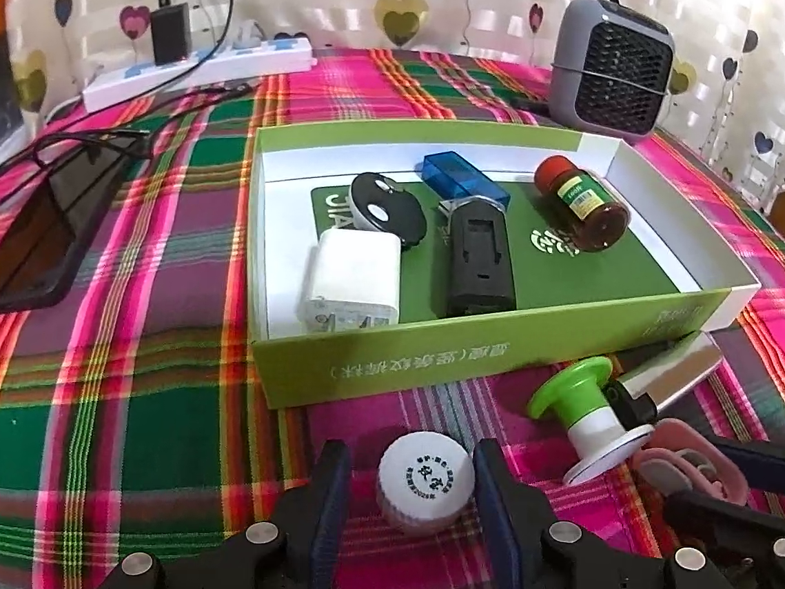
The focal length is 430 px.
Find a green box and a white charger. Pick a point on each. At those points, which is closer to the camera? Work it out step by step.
Green box: pixel (303, 369), depth: about 12.1 cm
White charger: pixel (353, 288), depth: about 14.4 cm
Compare the depths: 12.1 < 14.4
Closer to the camera: green box
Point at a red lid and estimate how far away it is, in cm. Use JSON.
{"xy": [552, 167], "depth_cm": 21.5}
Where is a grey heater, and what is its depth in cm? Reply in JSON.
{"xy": [613, 58], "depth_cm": 26.9}
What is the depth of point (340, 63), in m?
0.394
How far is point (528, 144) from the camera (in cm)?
23.9
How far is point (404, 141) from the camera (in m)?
0.219
